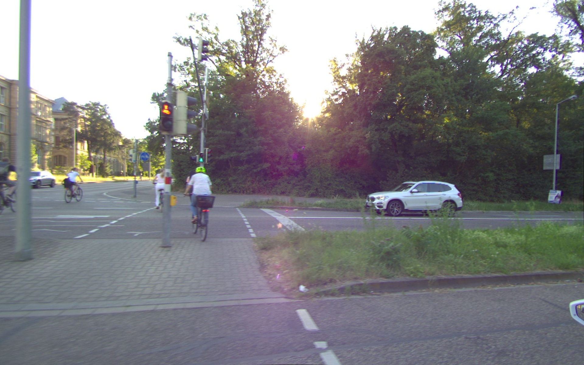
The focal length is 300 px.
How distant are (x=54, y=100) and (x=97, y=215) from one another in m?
73.7

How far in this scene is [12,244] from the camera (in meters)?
5.39

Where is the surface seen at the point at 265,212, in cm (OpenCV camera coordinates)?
(-115, 109, 1206)

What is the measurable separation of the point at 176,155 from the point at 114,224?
20387 mm

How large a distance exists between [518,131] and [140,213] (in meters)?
24.7

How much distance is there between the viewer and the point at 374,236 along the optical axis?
654 centimetres

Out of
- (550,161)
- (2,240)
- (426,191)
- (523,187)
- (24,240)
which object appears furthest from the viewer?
(523,187)

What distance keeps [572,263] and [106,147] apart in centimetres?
8406

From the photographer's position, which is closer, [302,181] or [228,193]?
[228,193]

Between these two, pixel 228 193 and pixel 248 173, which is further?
pixel 248 173

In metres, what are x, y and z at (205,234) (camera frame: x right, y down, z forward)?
(-1.94, 1.04, 6.52)

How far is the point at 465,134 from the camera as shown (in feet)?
70.1

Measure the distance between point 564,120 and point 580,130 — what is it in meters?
2.90

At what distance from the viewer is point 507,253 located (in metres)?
5.54

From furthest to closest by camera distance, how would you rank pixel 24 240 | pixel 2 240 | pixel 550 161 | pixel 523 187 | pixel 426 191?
pixel 523 187, pixel 550 161, pixel 426 191, pixel 2 240, pixel 24 240

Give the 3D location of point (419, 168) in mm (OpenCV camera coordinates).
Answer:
(9928, -1186, 23655)

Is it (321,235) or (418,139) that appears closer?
(321,235)

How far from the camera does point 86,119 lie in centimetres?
7289

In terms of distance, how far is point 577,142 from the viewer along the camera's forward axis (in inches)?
897

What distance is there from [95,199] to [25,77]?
12883 millimetres

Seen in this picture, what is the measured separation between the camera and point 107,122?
71.5 meters

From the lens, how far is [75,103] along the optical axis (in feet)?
243

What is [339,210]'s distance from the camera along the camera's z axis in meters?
14.9
